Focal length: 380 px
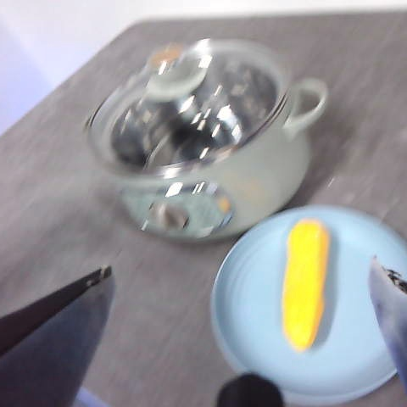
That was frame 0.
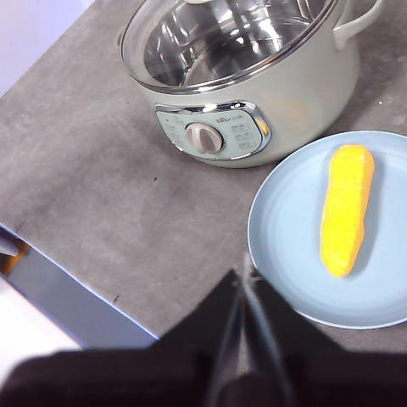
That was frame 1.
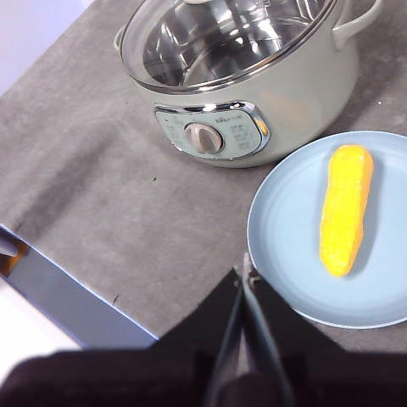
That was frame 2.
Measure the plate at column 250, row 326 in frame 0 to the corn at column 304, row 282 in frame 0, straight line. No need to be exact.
~72 mm
